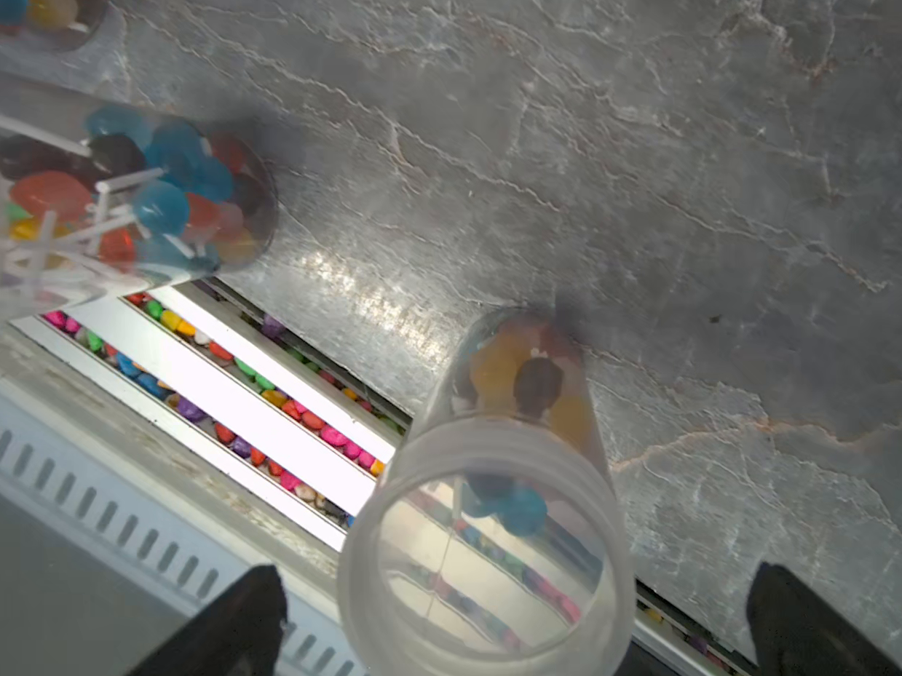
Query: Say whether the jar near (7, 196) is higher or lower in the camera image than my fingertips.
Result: The jar near (7, 196) is higher in the camera image.
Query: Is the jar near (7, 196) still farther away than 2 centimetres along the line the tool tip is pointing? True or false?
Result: true
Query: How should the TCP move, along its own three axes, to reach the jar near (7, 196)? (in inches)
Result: The TCP reaches the jar near (7, 196) after a tool-frame translation of 4.1 inches left, 2.5 inches up and 1.4 inches forward.
